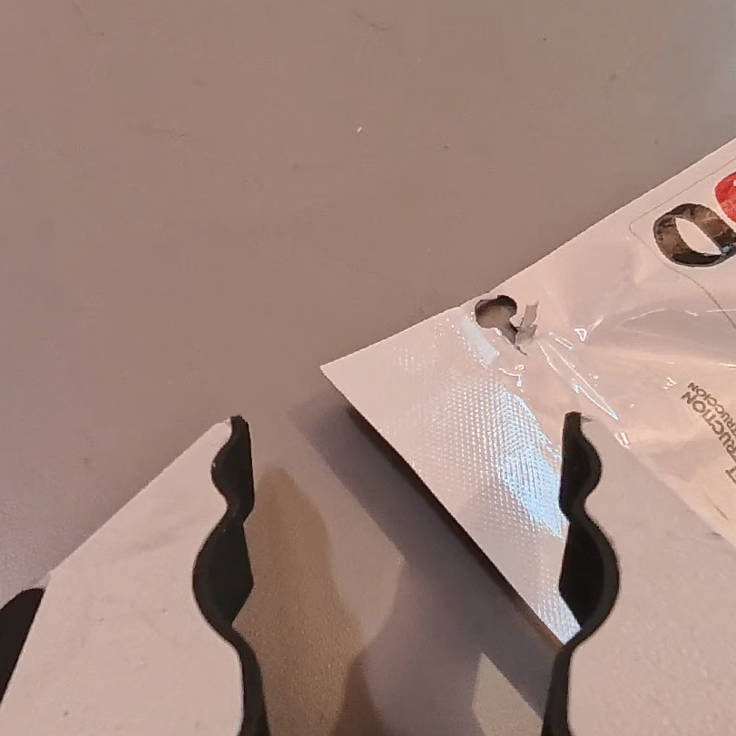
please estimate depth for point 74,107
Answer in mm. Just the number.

214

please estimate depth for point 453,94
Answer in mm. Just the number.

244

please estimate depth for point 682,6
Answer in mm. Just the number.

291

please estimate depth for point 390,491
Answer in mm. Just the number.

168

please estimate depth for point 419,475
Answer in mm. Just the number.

160

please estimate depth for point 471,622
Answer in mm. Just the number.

154

